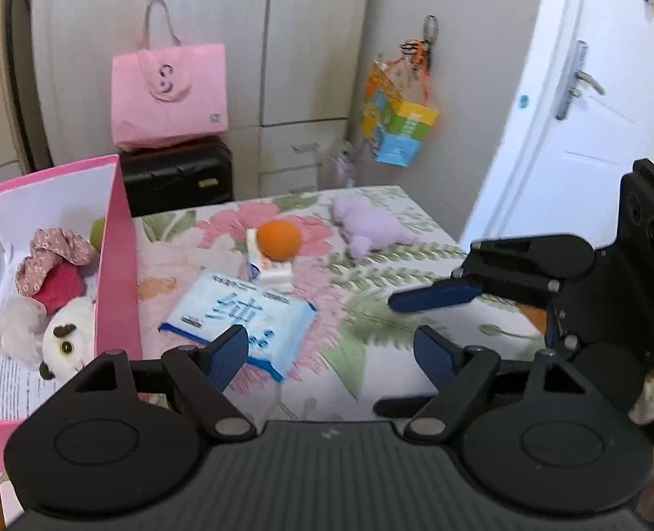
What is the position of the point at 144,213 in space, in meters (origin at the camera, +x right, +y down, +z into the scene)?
(-0.480, -0.133, 0.771)

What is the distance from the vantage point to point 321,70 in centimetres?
97.4

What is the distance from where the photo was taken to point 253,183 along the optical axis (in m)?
1.16

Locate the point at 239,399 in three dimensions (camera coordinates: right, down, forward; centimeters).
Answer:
(-7.0, 10.8, 24.6)

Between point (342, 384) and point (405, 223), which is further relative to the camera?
point (405, 223)

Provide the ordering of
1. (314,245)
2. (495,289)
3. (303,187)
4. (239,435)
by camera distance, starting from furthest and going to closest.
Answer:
(303,187) > (314,245) > (495,289) > (239,435)

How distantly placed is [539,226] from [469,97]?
49.7cm

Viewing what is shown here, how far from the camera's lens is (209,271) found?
0.32m

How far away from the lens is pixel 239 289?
305mm

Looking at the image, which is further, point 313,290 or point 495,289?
point 313,290

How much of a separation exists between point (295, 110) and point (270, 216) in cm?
77.1

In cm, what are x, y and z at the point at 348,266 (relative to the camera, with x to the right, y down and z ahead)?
(2.4, 0.1, 37.5)

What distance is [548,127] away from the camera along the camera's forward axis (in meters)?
0.62

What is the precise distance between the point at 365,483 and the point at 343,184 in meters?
1.19

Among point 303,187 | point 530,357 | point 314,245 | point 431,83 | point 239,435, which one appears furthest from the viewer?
point 303,187

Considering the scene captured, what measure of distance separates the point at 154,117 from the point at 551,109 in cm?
97.7

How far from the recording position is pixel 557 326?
13.6 cm

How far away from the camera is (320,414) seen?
247mm

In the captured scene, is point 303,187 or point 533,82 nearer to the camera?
point 533,82

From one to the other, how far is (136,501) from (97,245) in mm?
363

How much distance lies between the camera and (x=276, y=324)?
281 millimetres

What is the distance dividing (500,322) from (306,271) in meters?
0.23

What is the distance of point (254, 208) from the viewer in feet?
1.41
